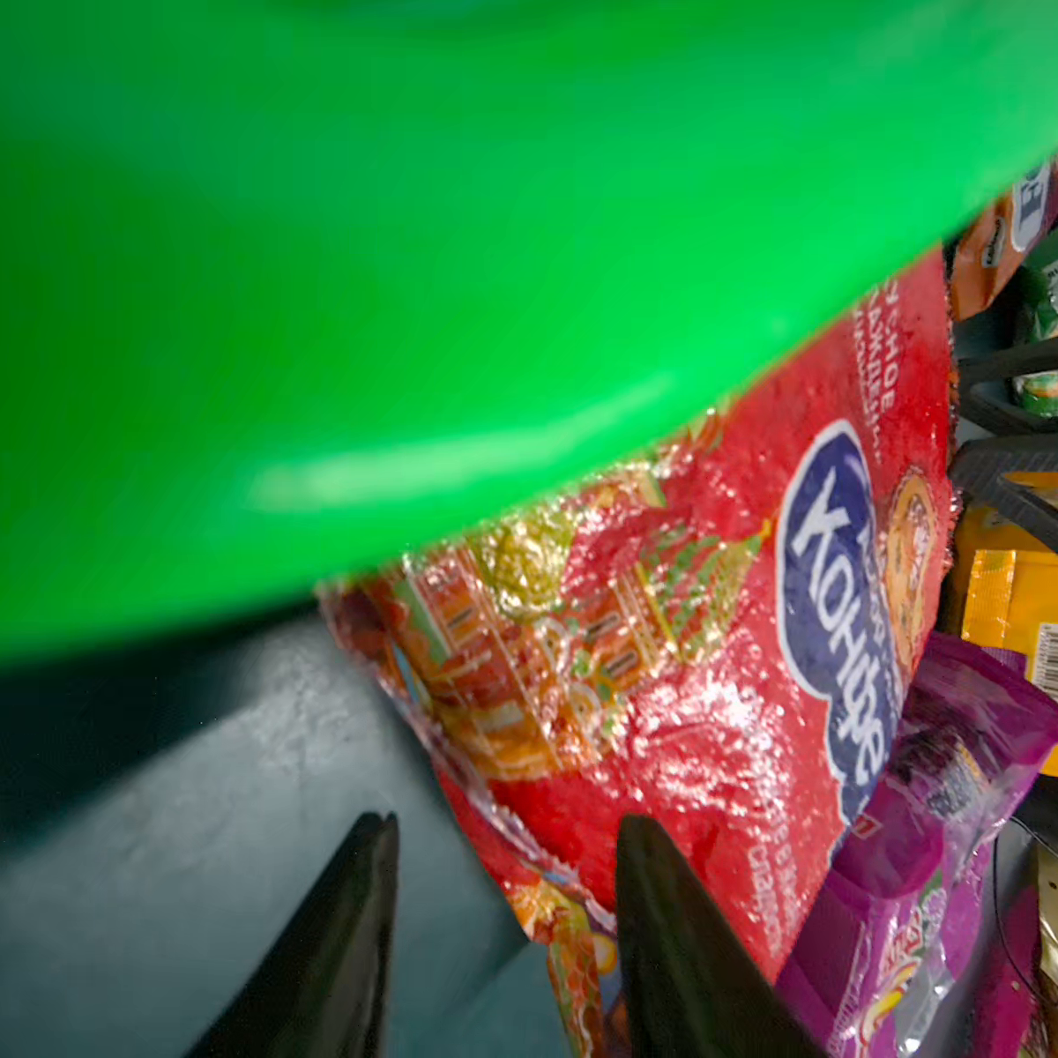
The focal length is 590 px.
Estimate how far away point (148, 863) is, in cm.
10.5
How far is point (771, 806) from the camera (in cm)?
12.9
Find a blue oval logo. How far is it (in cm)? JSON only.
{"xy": [832, 604], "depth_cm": 14.5}
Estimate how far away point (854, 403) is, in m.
0.150
